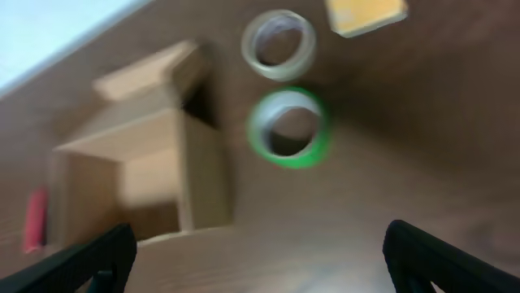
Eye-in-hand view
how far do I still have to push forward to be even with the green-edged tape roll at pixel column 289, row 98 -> 24.3cm
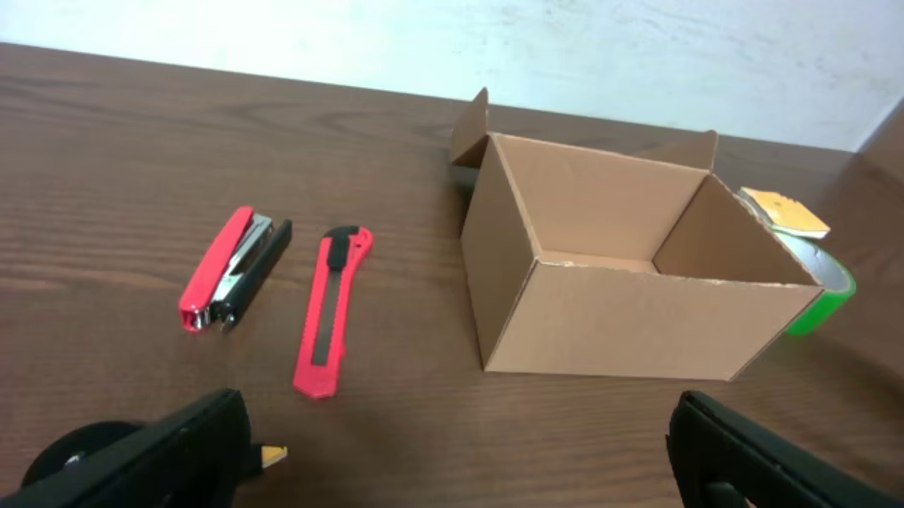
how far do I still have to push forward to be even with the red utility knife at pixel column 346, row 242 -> 24.0cm
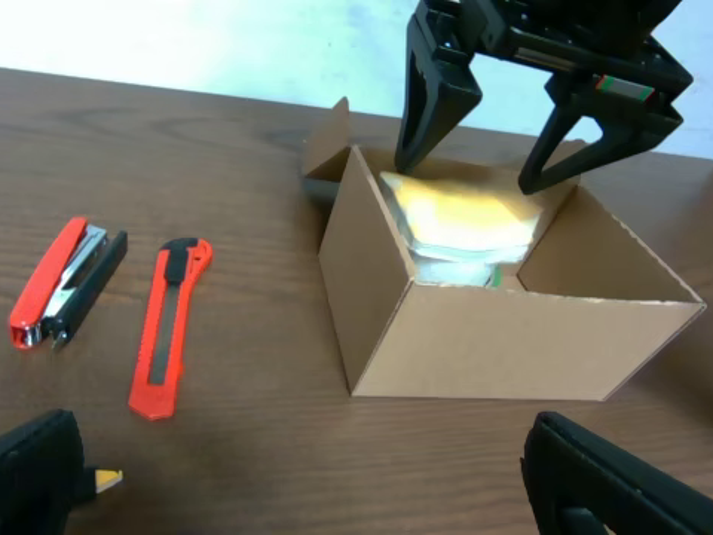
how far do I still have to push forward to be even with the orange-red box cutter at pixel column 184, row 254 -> 23.9cm
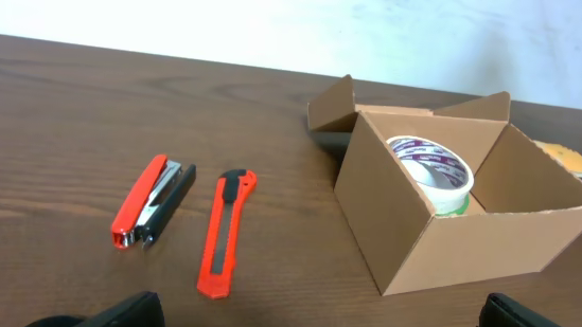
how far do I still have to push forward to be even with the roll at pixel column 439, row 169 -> 22.7cm
